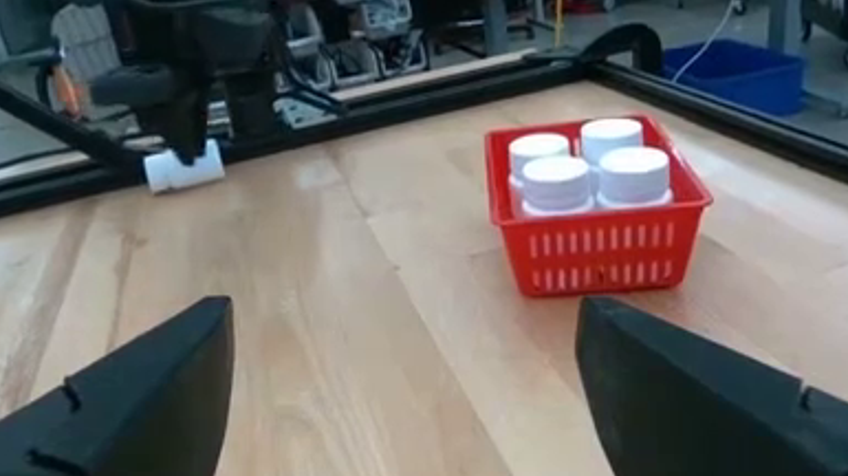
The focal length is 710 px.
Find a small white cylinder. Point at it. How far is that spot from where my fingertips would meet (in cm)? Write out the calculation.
Where the fingertips would meet: pixel (402, 324), depth: about 10.9 cm
Small white cylinder: pixel (170, 175), depth: about 69.5 cm
Forward = object depth - fingertip depth = 69.5 - 10.9 = 58.6 cm
Right of the fingertips: about -17.0 cm
Down from the fingertips: about -4.6 cm
Distance = sqrt(forward^2 + right^2 + down^2) = sqrt(58.6^2 + (-17.0)^2 + (-4.6)^2) = 61.2 cm
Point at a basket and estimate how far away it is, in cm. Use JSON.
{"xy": [611, 250], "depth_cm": 39.1}
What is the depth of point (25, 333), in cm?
49.2
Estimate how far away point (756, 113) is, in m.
0.570
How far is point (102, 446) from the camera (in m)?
0.062
